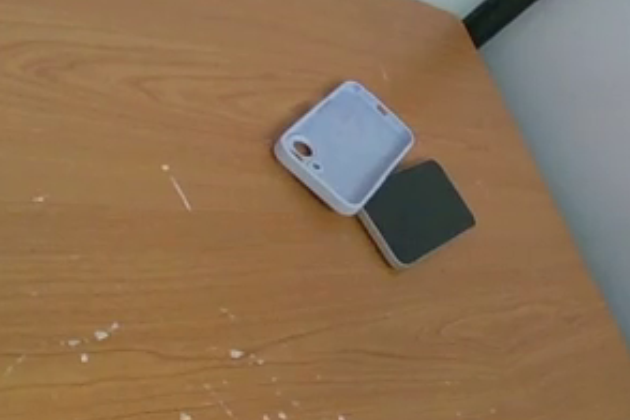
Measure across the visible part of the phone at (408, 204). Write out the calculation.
Physical size ~ 6.8 cm
Edges: (390, 175), (436, 248)
Size in pixels = sqrt((436 - 390)**2 + (248 - 175)**2) = 86 px
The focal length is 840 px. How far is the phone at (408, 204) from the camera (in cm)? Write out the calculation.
Distance = focal length * physical size / size in pixels = 840 * 6.8 / 86 = 66.4 cm
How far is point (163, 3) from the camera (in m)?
0.591
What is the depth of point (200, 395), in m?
0.442
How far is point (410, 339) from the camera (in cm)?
59.4
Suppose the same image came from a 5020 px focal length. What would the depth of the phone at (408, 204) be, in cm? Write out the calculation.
Distance = focal length * physical size / size in pixels = 5020 * 6.8 / 86 = 396.9 cm
